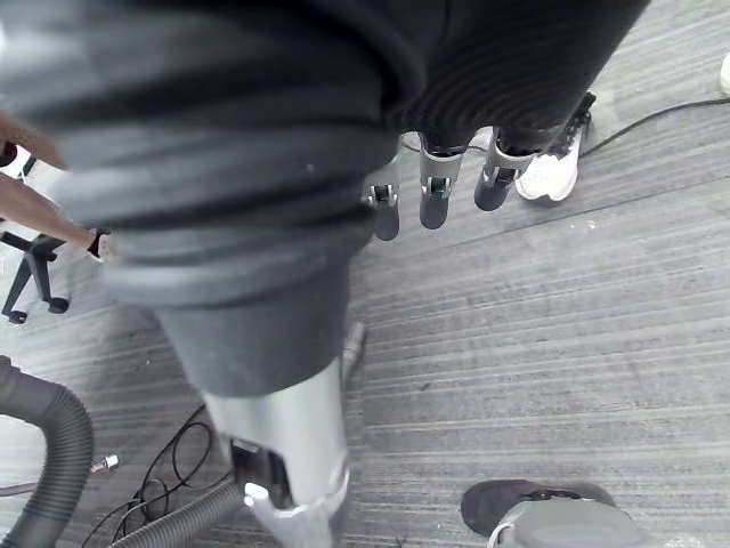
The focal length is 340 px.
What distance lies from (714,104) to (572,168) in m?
0.26

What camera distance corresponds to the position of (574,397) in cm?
50.9

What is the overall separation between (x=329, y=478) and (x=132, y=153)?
0.07 metres

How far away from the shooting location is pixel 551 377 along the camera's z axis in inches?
20.88

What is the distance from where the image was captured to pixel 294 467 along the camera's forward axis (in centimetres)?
7.2

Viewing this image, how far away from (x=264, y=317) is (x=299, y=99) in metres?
0.04

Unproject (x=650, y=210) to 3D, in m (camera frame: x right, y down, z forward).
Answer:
(0.482, -0.128, 0.565)

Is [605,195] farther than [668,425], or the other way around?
[605,195]

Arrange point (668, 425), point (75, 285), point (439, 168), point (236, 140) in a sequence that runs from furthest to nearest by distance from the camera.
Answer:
point (75, 285) > point (668, 425) > point (439, 168) > point (236, 140)

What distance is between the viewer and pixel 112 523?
0.75 metres

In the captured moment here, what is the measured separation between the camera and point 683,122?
0.60m

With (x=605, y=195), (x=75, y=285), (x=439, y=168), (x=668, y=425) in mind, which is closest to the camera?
(x=439, y=168)

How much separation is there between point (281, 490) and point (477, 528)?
542mm

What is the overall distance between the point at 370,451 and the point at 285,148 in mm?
626

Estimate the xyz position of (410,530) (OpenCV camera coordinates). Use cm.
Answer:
(8.1, 36.9, 52.9)

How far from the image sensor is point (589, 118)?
2.175ft

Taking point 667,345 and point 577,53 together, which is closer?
point 577,53

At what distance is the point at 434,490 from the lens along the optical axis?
53.6 centimetres

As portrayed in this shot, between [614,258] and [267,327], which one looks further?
[614,258]

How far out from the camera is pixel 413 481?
1.814ft

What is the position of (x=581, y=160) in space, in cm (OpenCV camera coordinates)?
(42.2, -24.1, 65.0)

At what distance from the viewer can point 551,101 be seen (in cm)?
7.8

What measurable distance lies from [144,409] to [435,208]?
950 mm
